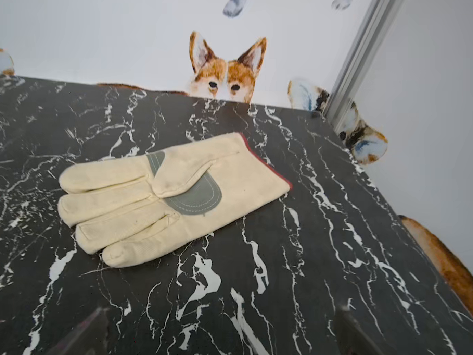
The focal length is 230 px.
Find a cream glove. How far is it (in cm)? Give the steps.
Location: (167, 199)
Opposite edges: (65, 223), (284, 178)
Size in pixels = sqrt((284 - 65)**2 + (223 - 178)**2) = 224 px
Physical size ~ 25.2 cm
Depth = focal length * physical size / size in pixels = 230 * 25.2 / 224 = 25.9 cm
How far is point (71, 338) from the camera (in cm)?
7.2
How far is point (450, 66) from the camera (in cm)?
31.9
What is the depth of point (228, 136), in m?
0.344
